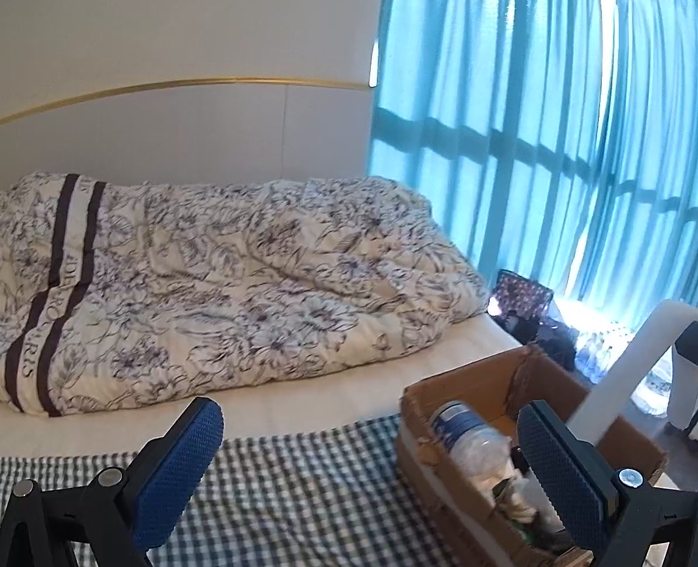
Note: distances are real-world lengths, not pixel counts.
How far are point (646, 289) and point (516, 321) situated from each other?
0.907 m

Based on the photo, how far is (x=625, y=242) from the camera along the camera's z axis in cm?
172.4

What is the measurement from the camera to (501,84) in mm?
1427

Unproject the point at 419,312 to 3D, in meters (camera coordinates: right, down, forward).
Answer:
(0.131, 0.053, 0.662)

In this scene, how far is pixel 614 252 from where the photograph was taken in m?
1.823

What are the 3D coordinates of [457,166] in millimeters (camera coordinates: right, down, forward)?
(482, -533, 1512)

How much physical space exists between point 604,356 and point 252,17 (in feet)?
6.833

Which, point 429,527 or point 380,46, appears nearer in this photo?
point 429,527

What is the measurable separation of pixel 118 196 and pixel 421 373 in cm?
89.9

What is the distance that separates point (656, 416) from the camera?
117.7 cm

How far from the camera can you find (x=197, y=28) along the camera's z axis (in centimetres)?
91.5

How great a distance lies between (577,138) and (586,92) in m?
0.303

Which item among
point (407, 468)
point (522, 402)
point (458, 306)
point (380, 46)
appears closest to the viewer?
point (407, 468)

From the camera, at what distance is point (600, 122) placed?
5.442 feet

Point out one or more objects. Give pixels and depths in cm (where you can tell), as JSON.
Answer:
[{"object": "plastic bottle", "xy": [462, 428], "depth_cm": 33.9}, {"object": "cardboard box", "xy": [506, 506]}]

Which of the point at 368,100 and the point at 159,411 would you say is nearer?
the point at 159,411

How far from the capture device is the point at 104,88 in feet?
2.887

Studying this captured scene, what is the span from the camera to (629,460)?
0.301m
